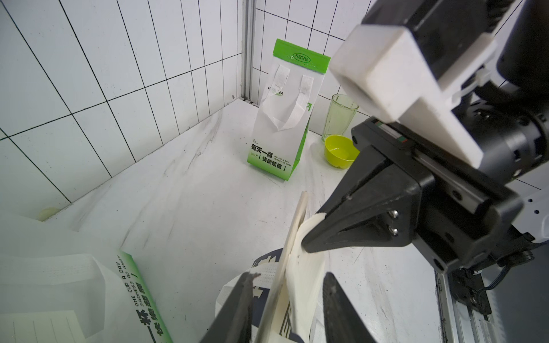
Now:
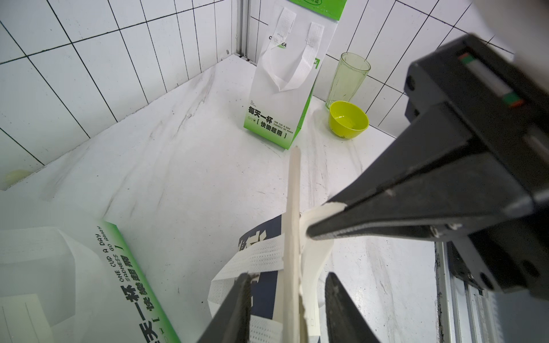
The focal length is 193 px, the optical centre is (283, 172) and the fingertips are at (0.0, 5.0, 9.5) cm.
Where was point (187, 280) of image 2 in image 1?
[193, 308]
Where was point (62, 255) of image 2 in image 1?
[91, 279]
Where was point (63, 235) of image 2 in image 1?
[96, 261]
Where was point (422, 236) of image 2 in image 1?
[387, 238]
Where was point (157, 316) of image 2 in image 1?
[165, 341]
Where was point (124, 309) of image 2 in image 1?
[139, 332]
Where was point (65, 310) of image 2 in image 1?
[93, 327]
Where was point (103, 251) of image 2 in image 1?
[122, 278]
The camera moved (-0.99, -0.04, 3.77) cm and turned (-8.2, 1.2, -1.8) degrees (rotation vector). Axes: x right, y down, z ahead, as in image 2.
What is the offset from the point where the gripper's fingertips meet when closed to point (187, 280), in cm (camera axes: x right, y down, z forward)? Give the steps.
Match in image 1: (193, 308)
Lens distortion: small, but non-square pixels can throw off triangulation
Estimated depth ≈ 27.6 cm
Right of the camera ≈ -13.8 cm
Down from the camera ≈ 14.5 cm
From the fingertips = (right, down, depth) − fingertips = (-13.8, 14.5, 27.6) − (0.0, 5.0, 9.5) = (-13.8, 9.5, 18.1) cm
Would the fingertips close on that exact spot? no
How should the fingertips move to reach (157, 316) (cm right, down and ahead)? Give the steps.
Match in image 1: (165, 341)
Lens distortion: small, but non-square pixels can throw off triangulation
Estimated depth ≈ 22.3 cm
Right of the camera ≈ -14.7 cm
Down from the camera ≈ 15.7 cm
From the fingertips = (right, down, depth) − fingertips = (-14.7, 15.7, 22.3) − (0.0, 5.0, 9.5) = (-14.7, 10.7, 12.8) cm
Would the fingertips close on that exact spot? no
